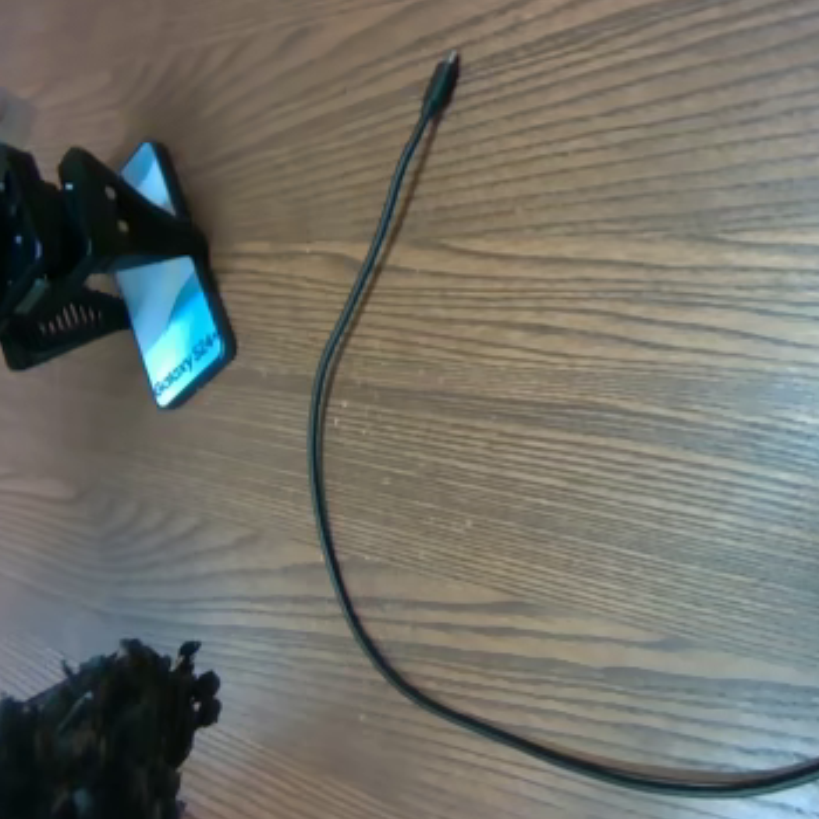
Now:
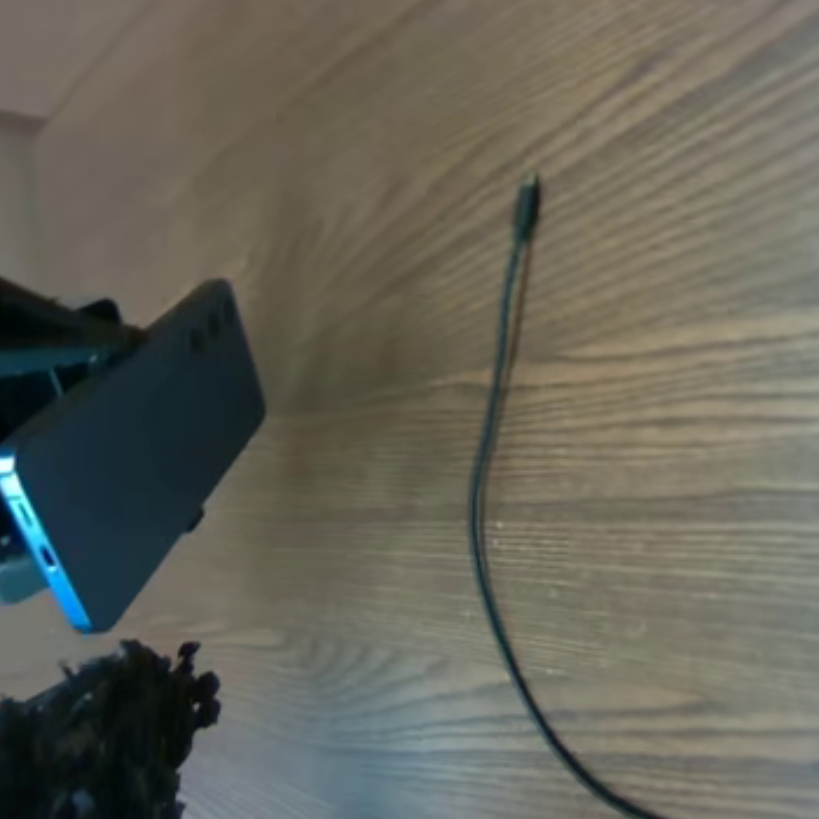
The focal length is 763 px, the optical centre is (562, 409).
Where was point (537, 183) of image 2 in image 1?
[456, 63]
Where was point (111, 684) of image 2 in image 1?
on the gripper
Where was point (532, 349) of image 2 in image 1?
[415, 232]
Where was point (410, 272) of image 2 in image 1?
[301, 126]
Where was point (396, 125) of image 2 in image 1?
out of view
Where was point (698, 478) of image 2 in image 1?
[555, 387]
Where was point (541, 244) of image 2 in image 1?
[447, 127]
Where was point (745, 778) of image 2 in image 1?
[538, 677]
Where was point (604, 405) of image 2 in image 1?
[478, 301]
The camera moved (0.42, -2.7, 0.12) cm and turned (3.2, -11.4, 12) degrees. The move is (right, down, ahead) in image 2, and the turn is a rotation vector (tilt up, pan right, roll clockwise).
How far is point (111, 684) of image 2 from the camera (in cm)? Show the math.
In image 1: it moves with the camera, so can't triangulate
Depth by eye ≈ 7.9 cm
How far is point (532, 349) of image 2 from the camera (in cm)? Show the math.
In image 1: (415, 232)
Lens distortion: small
Without the rotation = (415, 232) rotated by (-3.2, 11.4, -12) degrees = (540, 297)
Shift in y = 297 - 349 = -52 px
Pixels from centre = 297 - 409 = -112 px
Depth = (focal length × move down - pixels from centre × move ahead) / shift = (763 × (-2.7) - (-112) × 0.12) / (-52) = (-2060.1 - (-13.44)) / (-52) = -2046.66 / (-52) = 39.4 cm
